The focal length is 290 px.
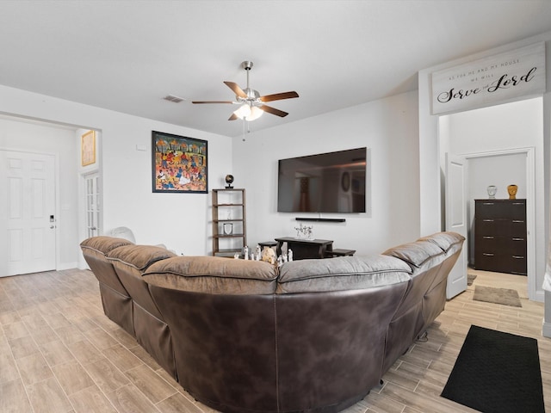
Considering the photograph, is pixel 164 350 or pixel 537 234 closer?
pixel 164 350

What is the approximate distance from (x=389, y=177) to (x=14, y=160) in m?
6.42

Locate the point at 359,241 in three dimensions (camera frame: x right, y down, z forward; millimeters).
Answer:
(1292, 537, 4387)

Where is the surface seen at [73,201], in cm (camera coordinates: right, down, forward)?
(-412, -10, 582)

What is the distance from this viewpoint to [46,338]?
2.61 metres

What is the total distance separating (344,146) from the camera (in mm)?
4566

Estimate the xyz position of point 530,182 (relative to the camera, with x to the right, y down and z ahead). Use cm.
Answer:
(328, -30, 366)

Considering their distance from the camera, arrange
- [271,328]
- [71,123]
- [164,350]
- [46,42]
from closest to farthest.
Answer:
[271,328] → [164,350] → [46,42] → [71,123]

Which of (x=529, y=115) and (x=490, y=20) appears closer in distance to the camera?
(x=490, y=20)

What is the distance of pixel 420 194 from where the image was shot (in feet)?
10.9

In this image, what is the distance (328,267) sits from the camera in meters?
1.39

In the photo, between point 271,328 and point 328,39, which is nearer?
point 271,328

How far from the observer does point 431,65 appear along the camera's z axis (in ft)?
10.4

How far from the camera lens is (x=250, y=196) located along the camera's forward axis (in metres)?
5.99

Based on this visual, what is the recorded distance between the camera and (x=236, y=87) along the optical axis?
2662 millimetres

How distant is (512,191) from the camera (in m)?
4.89

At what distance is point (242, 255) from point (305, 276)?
418 centimetres

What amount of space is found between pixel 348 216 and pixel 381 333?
3.02m

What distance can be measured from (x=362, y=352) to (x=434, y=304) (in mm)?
1328

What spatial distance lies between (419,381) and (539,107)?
13.9 feet

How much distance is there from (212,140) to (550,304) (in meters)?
5.55

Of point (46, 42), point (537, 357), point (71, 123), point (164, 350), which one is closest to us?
point (164, 350)

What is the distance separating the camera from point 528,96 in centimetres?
268
